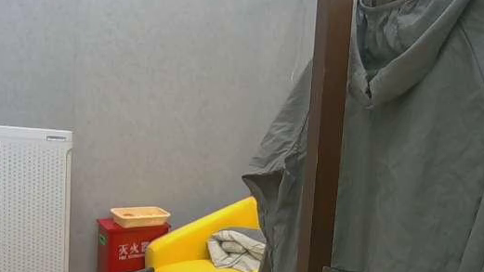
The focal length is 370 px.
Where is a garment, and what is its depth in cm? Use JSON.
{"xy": [236, 248], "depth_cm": 192.3}
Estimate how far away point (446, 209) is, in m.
0.38
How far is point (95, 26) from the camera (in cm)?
185.3
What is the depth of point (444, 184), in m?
0.39
